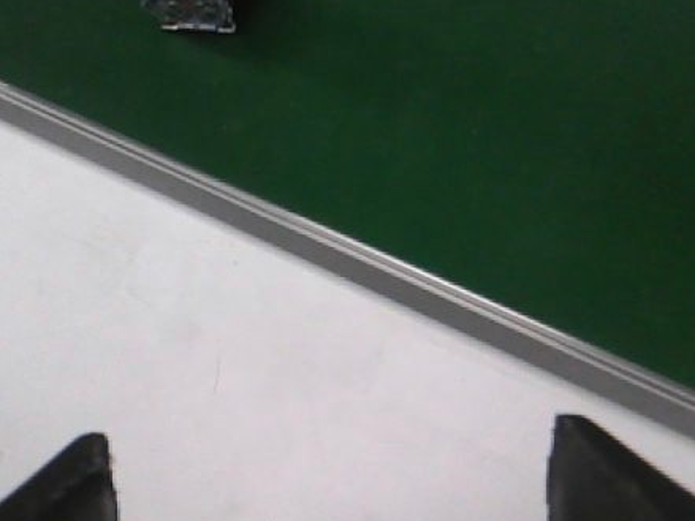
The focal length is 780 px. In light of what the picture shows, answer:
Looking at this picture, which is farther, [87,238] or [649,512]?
[87,238]

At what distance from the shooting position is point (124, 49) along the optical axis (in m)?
0.311

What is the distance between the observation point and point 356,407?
32.3 cm

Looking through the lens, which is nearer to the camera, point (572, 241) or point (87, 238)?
point (572, 241)

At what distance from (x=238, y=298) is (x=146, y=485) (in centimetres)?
8.8

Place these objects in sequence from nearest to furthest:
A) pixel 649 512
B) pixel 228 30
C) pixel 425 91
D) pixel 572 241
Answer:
1. pixel 649 512
2. pixel 572 241
3. pixel 425 91
4. pixel 228 30

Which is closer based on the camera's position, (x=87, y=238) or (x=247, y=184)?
(x=247, y=184)

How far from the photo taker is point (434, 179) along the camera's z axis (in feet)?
0.893

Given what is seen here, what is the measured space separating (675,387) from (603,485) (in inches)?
6.52

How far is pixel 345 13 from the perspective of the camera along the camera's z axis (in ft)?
0.980

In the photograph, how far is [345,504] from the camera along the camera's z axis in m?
0.312

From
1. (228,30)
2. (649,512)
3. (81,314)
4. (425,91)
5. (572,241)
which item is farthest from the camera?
(81,314)

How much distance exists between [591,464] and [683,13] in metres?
0.226

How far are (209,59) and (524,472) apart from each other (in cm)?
20.2

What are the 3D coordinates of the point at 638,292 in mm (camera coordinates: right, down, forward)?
(92, 10, 250)

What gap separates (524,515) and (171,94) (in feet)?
0.692

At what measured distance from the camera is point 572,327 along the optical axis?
0.820 ft

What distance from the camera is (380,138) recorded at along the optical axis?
28.0 cm

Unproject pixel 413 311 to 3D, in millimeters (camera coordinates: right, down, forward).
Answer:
(28, 21, 330)

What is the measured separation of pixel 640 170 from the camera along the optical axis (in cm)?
26.2

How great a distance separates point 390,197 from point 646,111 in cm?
9.0

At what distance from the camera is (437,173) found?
273 mm

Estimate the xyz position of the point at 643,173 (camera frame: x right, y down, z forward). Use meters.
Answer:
(0.097, -0.029, 0.261)
